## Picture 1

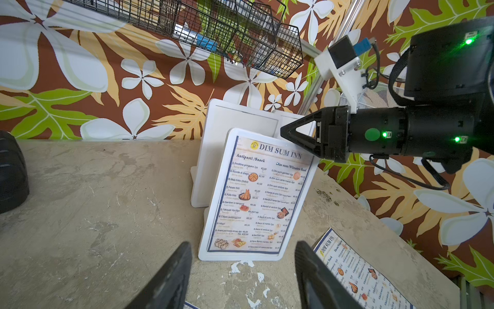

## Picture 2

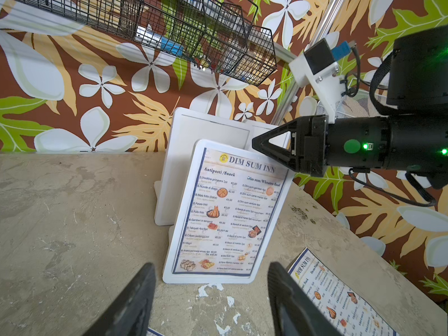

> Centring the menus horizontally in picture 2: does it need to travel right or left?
Left.
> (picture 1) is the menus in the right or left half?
Right.
